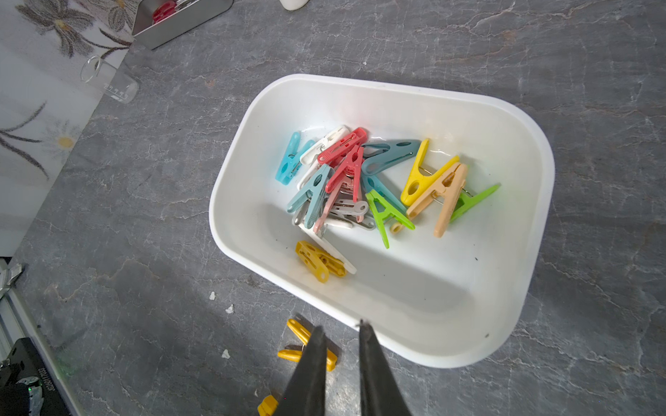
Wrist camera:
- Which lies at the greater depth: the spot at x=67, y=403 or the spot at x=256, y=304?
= spot at x=67, y=403
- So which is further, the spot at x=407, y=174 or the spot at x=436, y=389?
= spot at x=407, y=174
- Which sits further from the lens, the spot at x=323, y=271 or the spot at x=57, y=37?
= spot at x=57, y=37
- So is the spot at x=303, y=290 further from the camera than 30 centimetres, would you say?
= Nope.
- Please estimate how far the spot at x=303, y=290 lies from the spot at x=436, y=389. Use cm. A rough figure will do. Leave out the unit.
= 13
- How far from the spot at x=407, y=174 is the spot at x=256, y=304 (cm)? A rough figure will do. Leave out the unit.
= 20
